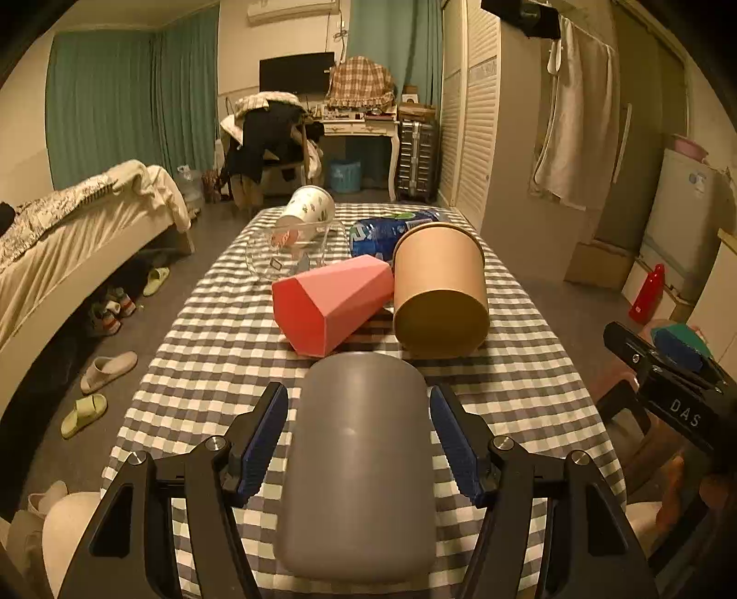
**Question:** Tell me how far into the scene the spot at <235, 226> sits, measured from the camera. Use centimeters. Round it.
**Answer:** 188cm

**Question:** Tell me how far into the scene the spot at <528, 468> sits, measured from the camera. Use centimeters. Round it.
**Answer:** 6cm

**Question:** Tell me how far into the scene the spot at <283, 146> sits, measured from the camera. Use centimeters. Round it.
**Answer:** 140cm

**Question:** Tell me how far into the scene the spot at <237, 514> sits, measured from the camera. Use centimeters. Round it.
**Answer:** 12cm

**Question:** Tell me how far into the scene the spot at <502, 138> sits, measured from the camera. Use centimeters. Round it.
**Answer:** 95cm

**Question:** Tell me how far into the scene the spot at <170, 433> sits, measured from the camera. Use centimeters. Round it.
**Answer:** 16cm

